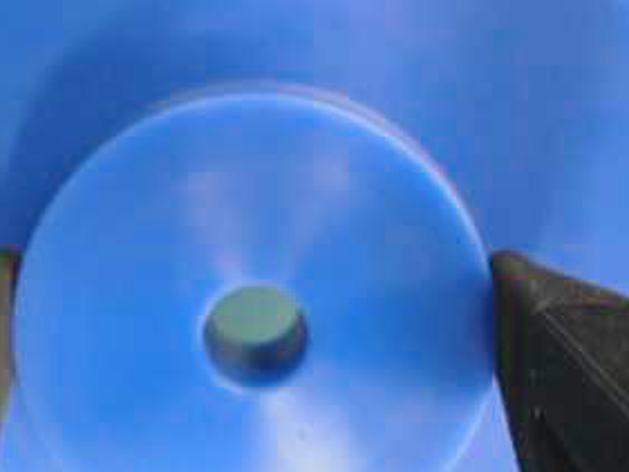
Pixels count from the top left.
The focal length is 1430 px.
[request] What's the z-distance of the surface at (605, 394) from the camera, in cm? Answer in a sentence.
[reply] The camera sees the surface at (605, 394) at a depth of 12 centimeters.
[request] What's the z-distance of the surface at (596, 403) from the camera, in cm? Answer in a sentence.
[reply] The camera sees the surface at (596, 403) at a depth of 12 centimeters.
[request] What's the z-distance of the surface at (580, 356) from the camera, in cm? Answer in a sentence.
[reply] The camera sees the surface at (580, 356) at a depth of 13 centimeters.
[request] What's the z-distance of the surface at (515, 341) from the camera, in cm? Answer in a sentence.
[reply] The camera sees the surface at (515, 341) at a depth of 15 centimeters.
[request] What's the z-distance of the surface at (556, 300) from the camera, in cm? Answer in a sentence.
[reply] The camera sees the surface at (556, 300) at a depth of 14 centimeters.
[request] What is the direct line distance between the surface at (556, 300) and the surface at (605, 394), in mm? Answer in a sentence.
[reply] From the surface at (556, 300) to the surface at (605, 394) it is 23 millimeters.
